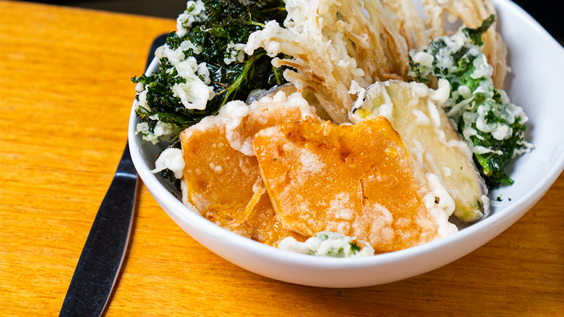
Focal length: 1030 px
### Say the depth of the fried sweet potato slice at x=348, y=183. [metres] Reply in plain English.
Roughly 0.509 m.

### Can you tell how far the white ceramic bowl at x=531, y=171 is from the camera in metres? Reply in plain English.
Roughly 0.553 m.

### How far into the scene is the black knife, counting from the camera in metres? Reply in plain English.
Looks like 0.549 m.

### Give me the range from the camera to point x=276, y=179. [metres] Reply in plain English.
0.508 m from the camera.

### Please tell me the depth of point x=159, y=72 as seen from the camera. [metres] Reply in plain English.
0.537 m or so.

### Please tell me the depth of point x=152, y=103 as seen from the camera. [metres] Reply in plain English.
The depth is 0.530 m.

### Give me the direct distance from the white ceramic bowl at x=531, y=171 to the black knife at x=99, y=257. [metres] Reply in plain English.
Just about 0.235 m.

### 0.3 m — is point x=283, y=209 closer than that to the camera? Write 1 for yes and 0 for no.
0

